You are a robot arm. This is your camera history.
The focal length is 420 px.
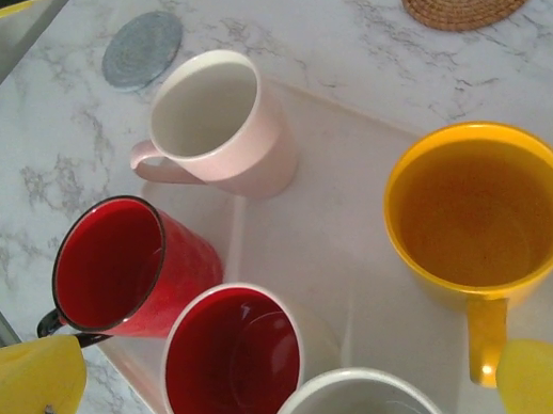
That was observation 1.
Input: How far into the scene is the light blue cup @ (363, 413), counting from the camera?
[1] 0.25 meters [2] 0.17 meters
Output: [1] 0.25 meters
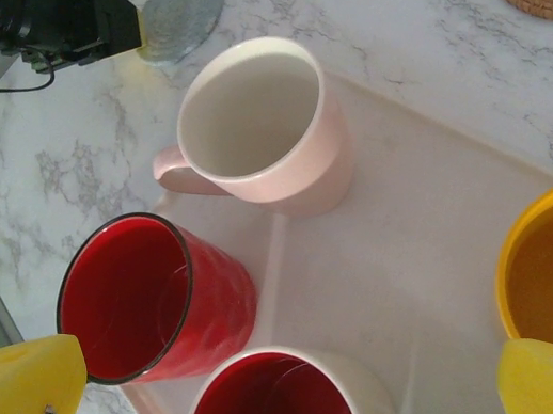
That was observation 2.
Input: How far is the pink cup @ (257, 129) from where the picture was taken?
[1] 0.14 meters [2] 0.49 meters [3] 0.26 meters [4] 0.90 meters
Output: [3] 0.26 meters
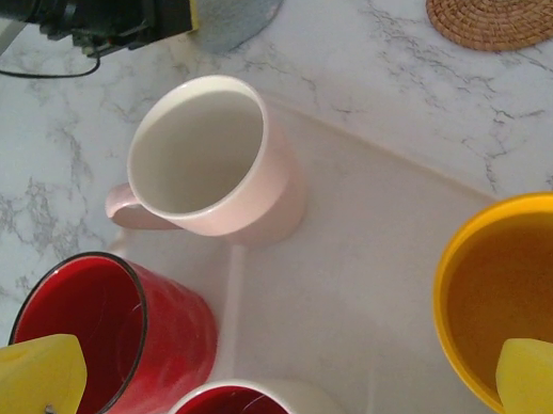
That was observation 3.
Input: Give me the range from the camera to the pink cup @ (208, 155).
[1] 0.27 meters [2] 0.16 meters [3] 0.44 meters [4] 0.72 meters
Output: [1] 0.27 meters
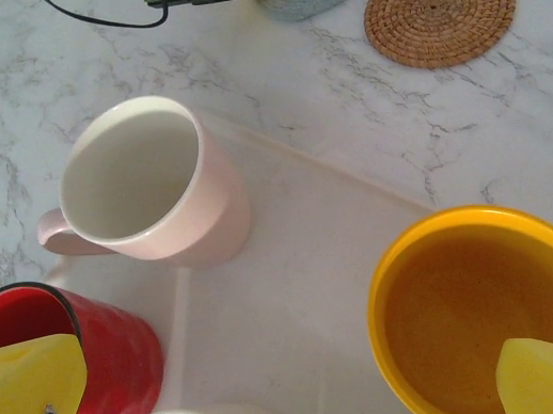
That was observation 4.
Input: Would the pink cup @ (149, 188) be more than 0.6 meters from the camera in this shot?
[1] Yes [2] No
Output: [2] No
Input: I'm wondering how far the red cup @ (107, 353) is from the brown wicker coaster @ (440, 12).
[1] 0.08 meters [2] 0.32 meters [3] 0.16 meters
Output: [2] 0.32 meters
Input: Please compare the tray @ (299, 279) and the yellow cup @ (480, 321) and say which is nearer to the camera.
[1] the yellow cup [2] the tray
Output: [1] the yellow cup
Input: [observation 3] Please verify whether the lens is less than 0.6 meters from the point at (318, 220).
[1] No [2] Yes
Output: [2] Yes
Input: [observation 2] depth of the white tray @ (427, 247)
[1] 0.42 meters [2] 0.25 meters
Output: [2] 0.25 meters
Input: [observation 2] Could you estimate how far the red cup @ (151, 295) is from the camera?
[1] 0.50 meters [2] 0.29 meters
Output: [2] 0.29 meters
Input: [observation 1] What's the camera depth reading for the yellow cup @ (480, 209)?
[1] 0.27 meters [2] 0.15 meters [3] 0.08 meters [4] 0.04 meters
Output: [1] 0.27 meters
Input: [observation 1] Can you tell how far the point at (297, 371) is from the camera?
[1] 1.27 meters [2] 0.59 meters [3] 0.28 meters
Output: [3] 0.28 meters
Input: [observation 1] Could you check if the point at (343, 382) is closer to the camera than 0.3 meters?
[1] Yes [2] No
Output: [1] Yes
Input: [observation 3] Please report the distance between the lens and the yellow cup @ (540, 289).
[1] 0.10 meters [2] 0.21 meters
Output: [2] 0.21 meters
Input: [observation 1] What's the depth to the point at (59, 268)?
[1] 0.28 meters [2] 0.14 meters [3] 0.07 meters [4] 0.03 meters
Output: [1] 0.28 meters
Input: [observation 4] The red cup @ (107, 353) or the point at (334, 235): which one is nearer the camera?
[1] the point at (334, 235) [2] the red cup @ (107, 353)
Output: [2] the red cup @ (107, 353)
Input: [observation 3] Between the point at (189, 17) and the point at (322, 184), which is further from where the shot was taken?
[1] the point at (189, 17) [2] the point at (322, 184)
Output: [1] the point at (189, 17)
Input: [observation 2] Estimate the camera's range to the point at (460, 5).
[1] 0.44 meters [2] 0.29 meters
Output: [2] 0.29 meters
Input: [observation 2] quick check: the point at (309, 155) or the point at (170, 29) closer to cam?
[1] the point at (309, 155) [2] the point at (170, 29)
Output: [1] the point at (309, 155)
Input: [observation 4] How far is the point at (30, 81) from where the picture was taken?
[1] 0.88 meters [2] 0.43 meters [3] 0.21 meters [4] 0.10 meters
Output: [2] 0.43 meters
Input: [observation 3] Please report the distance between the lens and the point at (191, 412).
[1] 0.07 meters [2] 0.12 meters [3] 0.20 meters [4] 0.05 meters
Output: [3] 0.20 meters
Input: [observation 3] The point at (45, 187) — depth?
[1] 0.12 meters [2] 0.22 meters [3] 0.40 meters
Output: [3] 0.40 meters
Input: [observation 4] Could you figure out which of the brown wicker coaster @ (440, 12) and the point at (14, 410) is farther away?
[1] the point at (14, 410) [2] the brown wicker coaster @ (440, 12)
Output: [2] the brown wicker coaster @ (440, 12)
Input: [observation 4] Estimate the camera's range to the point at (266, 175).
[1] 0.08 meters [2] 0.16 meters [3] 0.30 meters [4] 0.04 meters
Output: [3] 0.30 meters
